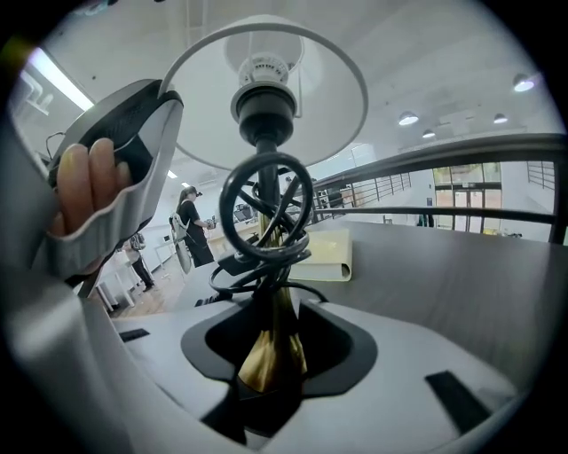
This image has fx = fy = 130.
How far back from the lens is pixel 345,266?
(a) 17.2 cm
(b) 25.4 cm

(b)

23 cm: is pixel 397,248 farther than that from the camera?
(a) No
(b) Yes

(b)

Can you tell how far pixel 406,255 is from the camera?
(a) 12.0 cm
(b) 53.6 cm
(c) 5.7 cm
(d) 25.4 cm

(d)

how far away is pixel 333,277 from the camera in this shot
(a) 26.5 cm
(b) 37.8 cm
(c) 18.6 cm
(d) 13.1 cm

(a)

